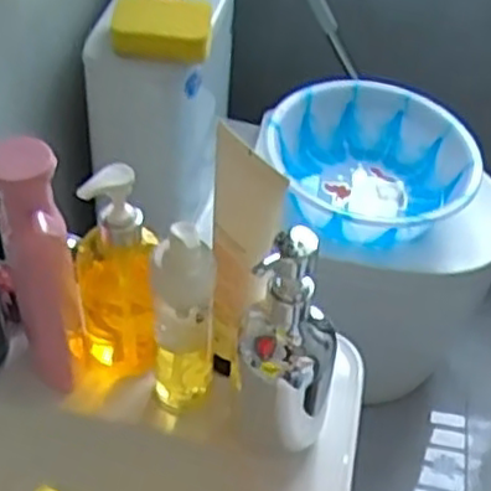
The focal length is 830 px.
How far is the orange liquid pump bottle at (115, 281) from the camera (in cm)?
64.9
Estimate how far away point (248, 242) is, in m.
0.609
